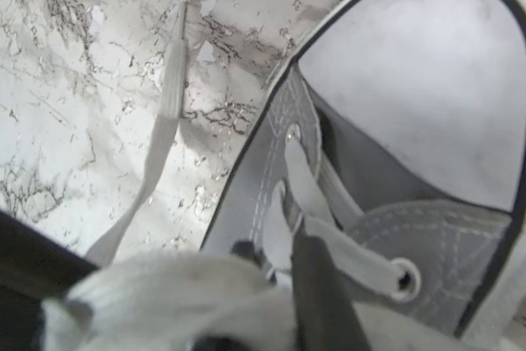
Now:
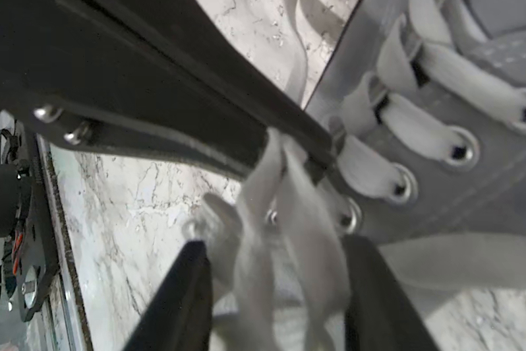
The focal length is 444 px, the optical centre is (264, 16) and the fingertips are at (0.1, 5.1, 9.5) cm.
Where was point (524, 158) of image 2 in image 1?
[404, 326]
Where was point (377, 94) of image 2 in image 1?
[266, 270]
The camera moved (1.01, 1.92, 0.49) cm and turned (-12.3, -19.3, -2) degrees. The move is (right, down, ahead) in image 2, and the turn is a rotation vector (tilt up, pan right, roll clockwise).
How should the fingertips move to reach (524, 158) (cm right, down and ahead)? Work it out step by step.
In image 1: (404, 326)
Lens distortion: small, but non-square pixels can throw off triangulation
Depth ≈ 9.5 cm
Right of the camera ≈ 5.6 cm
Down from the camera ≈ 2.8 cm
Offset = (right, down, depth) − fingertips = (5.6, 2.8, 9.5) − (0.1, 5.1, 9.5) = (5.5, -2.3, 0.0) cm
Between the fingers? no
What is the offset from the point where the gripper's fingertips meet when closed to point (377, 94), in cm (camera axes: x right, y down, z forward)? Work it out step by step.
In image 1: (266, 270)
Lens distortion: small, but non-square pixels can throw off triangulation
Depth ≈ 11.5 cm
Right of the camera = (x − centre x) × depth / focal length = (377 − 264) × 11.5 / 444 = 2.9 cm
Down from the camera = (y − centre y) × depth / focal length = (94 − 16) × 11.5 / 444 = 2.0 cm
Offset = (right, down, depth) − fingertips = (2.9, 2.0, 11.5) − (0.1, 5.1, 9.5) = (2.8, -3.1, 2.0) cm
Between the fingers? no
